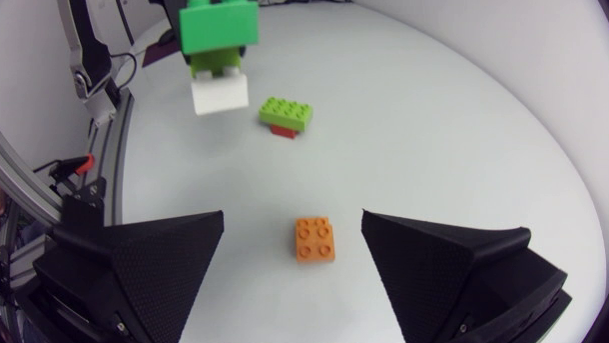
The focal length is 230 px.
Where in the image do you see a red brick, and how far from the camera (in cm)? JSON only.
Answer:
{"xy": [283, 132], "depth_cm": 30.0}

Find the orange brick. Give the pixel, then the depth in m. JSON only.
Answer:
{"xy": [314, 239], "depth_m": 0.184}

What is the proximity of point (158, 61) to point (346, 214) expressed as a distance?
0.667 metres

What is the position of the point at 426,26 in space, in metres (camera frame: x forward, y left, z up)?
(0.564, -0.417, 0.473)

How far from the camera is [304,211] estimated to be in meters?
0.242

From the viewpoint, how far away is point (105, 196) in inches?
8.21

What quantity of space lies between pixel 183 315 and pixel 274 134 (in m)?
0.267

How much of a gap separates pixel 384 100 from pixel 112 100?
50.4cm

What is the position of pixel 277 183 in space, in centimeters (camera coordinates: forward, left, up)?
(26.3, 3.2, -1.4)

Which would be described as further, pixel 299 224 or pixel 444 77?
pixel 444 77

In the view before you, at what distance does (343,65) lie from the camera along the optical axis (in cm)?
42.3

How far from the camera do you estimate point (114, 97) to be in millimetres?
309

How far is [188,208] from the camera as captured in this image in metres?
0.243

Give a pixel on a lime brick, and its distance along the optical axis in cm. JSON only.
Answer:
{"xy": [287, 109], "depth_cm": 27.7}

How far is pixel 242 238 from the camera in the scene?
0.734ft

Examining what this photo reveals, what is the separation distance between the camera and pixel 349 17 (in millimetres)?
642

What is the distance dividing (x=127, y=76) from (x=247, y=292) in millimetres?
692

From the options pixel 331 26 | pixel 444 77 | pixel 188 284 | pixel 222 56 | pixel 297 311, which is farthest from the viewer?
pixel 331 26

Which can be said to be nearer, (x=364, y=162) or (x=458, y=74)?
(x=364, y=162)

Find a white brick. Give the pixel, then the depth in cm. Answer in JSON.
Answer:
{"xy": [222, 93], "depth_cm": 11.2}

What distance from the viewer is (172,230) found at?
0.211 ft
